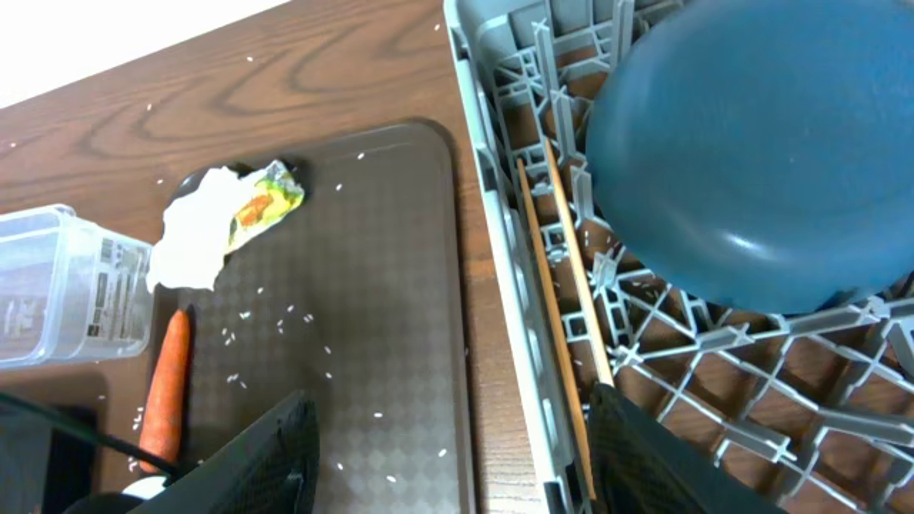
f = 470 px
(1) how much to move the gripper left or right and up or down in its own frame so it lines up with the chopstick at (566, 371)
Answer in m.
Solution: right 0.074 m, down 0.128 m
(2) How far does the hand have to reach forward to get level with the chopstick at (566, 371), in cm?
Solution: about 17.7 cm
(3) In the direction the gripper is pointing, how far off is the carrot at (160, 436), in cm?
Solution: about 21.5 cm
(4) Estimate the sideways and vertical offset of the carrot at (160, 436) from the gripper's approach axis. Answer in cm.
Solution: left 24.7 cm, down 22.8 cm
